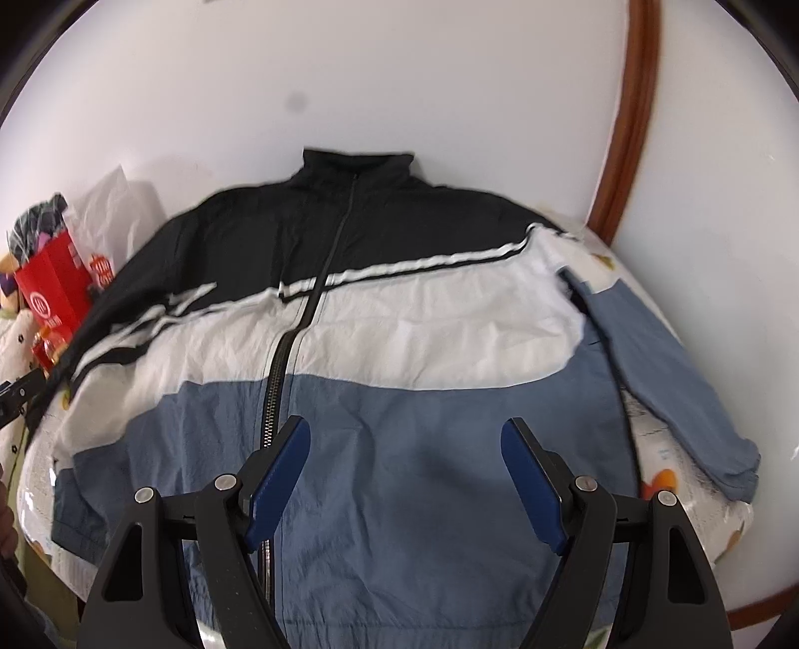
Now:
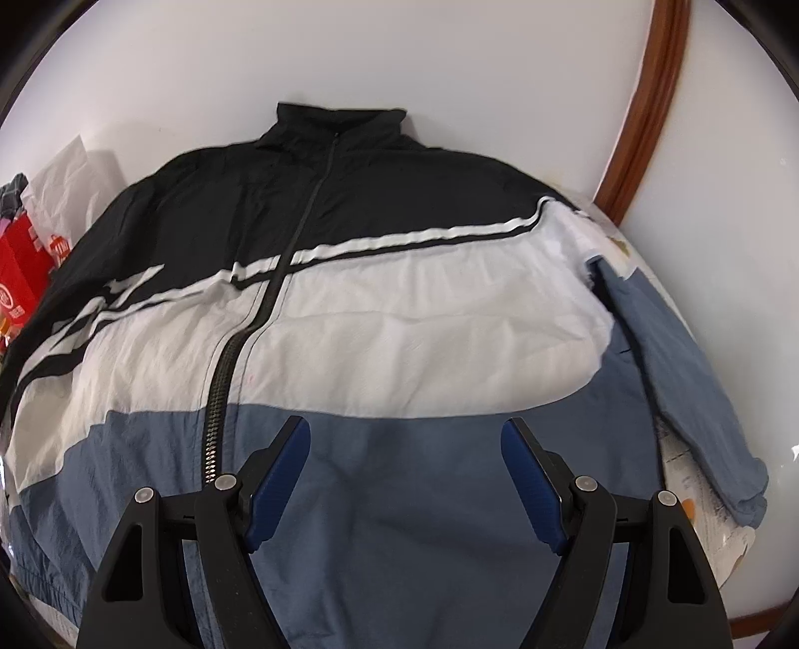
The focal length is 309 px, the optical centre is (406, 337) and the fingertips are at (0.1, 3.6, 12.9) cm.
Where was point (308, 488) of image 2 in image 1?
[340, 434]
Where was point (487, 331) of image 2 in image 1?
[476, 329]
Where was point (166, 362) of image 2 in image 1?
[233, 348]
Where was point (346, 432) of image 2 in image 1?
[371, 397]
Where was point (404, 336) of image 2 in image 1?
[413, 332]
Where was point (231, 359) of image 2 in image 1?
[286, 347]
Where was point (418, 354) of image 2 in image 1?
[423, 344]
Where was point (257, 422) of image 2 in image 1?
[307, 387]
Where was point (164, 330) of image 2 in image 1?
[228, 329]
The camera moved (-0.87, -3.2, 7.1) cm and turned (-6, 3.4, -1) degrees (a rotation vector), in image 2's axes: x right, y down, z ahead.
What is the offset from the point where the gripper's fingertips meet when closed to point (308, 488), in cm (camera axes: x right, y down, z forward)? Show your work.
Match in image 1: (340, 434)
Lens distortion: too large to triangulate
Estimated depth ≈ 13.4 cm
Right of the camera ≈ -4.9 cm
Down from the camera ≈ 7.5 cm
From the fingertips = (right, down, depth) - fingertips = (-4.9, 7.5, 13.4) - (0.1, 3.6, 12.9) = (-5.0, 3.9, 0.5) cm
Would the fingertips close on that exact spot? no
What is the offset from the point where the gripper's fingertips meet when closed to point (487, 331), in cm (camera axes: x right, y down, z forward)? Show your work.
Match in image 1: (476, 329)
Lens distortion: small
With the camera's turn undone = (476, 329) rotated by (6, -3.4, 1) degrees = (458, 298)
Shift in y = 298 - 331 = -33 px
Pixels from centre = 298 - 337 = -39 px
Depth = (focal length * move down - pixels from centre * move ahead) / shift = (309 * (-3.2) - (-39) * 7.1) / (-33) = (-988.8 - (-276.9)) / (-33) = -711.9 / (-33) = 21.6 cm
Right of the camera = (x - centre x) * depth / focal length = (487 - 406) * 21.6 / 309 = 5.7 cm
Down from the camera = (y - centre y) * depth / focal length = (331 - 337) * 21.6 / 309 = -0.4 cm
From the fingertips = (right, down, depth) - fingertips = (5.7, -0.4, 21.6) - (0.1, 3.6, 12.9) = (5.6, -4.0, 8.7) cm
Would the fingertips close on that exact spot? no
